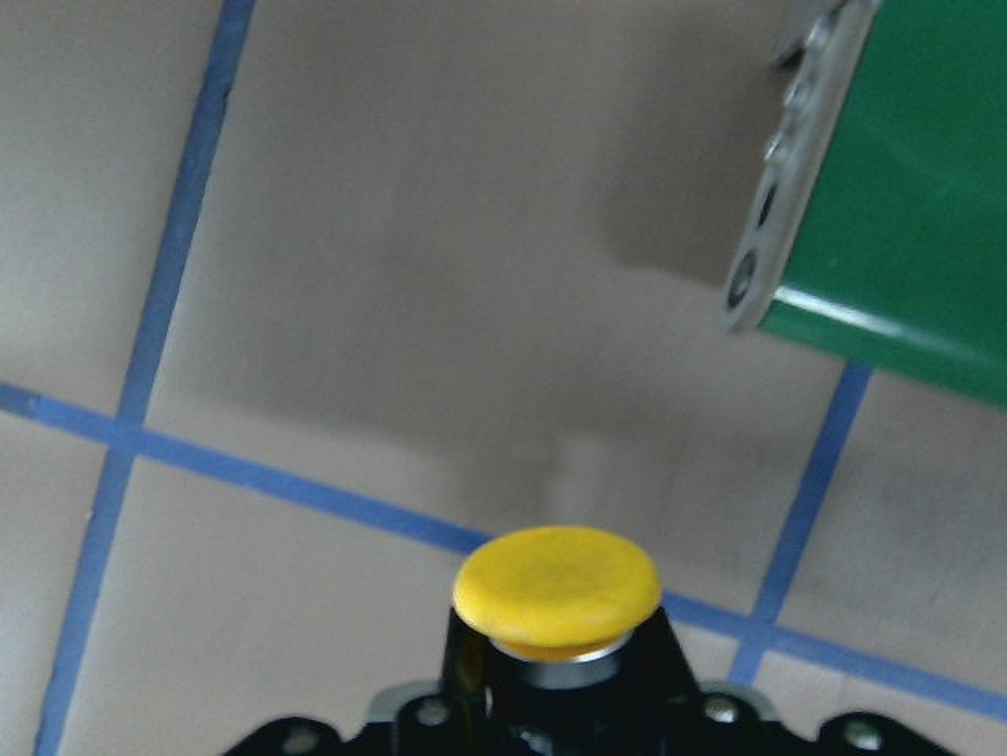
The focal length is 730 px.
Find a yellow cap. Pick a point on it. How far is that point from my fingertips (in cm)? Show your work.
Where the fingertips would meet: at (564, 642), depth ≈ 16.0 cm
Yellow cap: at (557, 591), depth ≈ 14.6 cm
Ahead = object depth − fingertip depth = 14.6 − 16.0 = -1.4 cm
Right of the fingertips ≈ -0.2 cm
Down from the fingertips ≈ -1.6 cm
Distance = √(ahead² + right² + down²) = √((-1.4)² + (-0.2)² + (-1.6)²) = 2.1 cm
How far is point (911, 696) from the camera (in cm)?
27.3
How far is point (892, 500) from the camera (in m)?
0.263
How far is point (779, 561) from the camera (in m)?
0.265
